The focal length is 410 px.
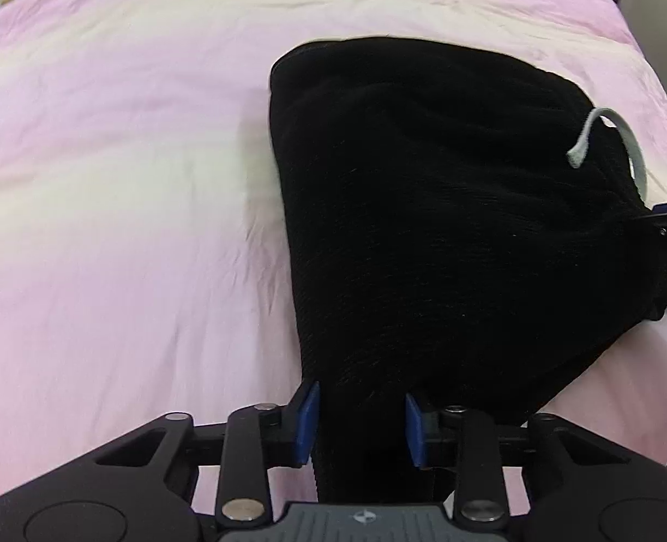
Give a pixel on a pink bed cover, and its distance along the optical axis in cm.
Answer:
(90, 203), 26.5 cm

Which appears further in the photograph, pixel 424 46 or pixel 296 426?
pixel 424 46

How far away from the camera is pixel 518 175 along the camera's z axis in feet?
0.749

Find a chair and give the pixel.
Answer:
(662, 23)

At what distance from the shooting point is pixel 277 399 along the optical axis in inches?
7.27

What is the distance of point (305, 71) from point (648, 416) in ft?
1.085

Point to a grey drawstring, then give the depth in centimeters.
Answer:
(585,140), 25.6 centimeters

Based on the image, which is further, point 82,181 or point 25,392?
point 82,181

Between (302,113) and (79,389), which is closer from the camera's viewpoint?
(79,389)

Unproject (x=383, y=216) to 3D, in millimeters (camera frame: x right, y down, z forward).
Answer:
(23, -25, 186)

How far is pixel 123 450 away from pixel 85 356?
14.9cm

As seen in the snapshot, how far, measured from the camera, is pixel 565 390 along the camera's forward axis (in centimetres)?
19.8

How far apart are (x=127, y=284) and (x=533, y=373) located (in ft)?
0.746

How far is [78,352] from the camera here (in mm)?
194

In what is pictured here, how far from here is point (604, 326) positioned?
0.592 feet

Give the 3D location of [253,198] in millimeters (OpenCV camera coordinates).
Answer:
(-54, -49, 270)

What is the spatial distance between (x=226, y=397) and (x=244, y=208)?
0.424 feet

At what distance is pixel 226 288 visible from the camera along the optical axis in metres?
0.225

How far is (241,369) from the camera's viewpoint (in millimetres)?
195

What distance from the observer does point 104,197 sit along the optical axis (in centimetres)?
26.9
